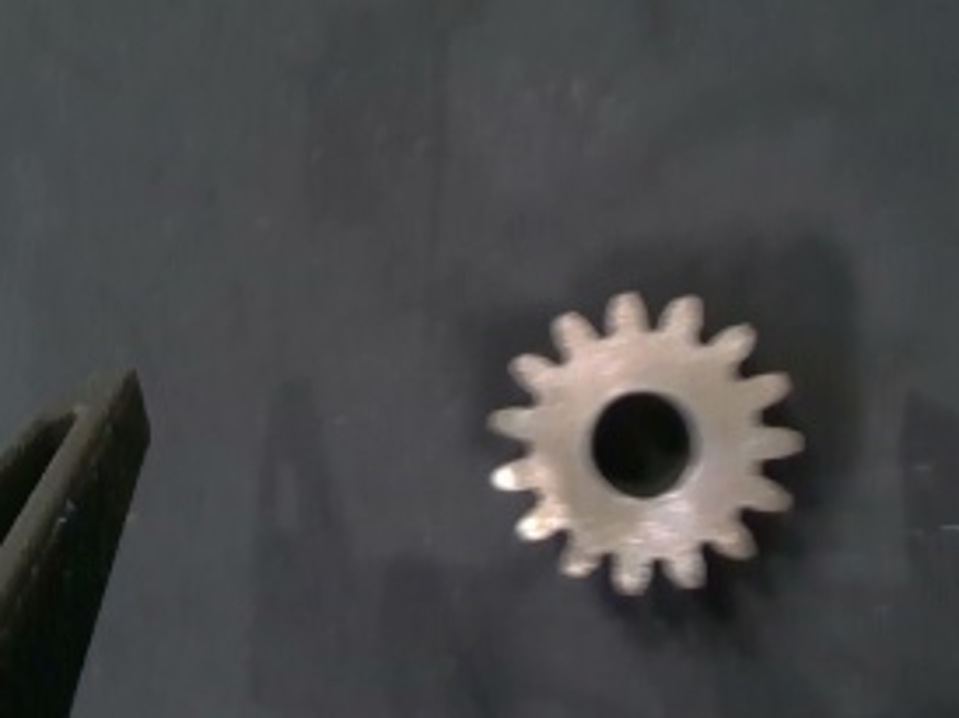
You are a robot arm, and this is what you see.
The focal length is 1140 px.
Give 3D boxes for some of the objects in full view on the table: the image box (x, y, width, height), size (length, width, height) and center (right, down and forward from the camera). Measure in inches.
1. small metal gear: [490, 294, 312, 301]; [1.6, 1.6, 1.0]; [1.0, 0.4, 6.7] in

